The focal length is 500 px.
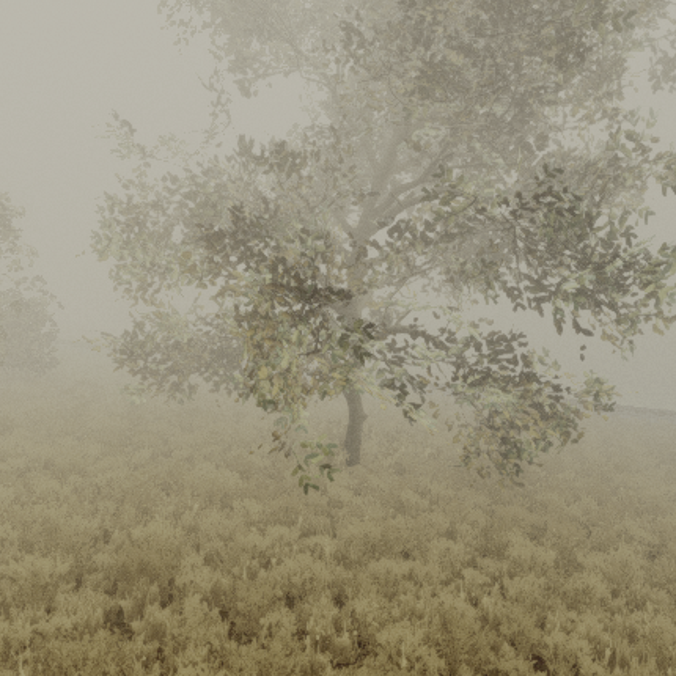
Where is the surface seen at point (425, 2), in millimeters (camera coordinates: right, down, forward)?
(1202, -4632, 6607)

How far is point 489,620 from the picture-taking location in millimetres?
6593

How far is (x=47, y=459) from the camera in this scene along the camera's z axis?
10498mm

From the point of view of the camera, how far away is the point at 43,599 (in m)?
5.93

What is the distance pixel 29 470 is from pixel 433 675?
8536 mm

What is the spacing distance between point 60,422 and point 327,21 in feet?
41.9

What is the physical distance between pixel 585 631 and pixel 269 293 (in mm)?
6027

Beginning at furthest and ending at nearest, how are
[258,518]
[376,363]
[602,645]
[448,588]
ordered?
[376,363] > [258,518] > [448,588] > [602,645]

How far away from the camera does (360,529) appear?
7.97 metres

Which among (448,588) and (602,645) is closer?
(602,645)

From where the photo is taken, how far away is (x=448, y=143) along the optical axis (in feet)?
33.2

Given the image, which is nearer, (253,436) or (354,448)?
(354,448)

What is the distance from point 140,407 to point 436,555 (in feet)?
38.8

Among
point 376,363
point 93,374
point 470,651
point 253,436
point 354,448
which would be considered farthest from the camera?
point 93,374

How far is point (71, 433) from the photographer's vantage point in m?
12.4

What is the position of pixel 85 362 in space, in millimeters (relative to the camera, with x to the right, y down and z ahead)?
(-13191, 1188, 26551)

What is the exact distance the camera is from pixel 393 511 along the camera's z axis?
10.0 metres

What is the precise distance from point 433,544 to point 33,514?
19.5 feet

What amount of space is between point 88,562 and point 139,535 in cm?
65

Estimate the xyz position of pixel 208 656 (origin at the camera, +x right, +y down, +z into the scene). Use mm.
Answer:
(-1380, 3366, 5624)

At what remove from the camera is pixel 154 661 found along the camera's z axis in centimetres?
529

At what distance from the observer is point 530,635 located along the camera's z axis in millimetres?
6018

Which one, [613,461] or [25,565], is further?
[613,461]
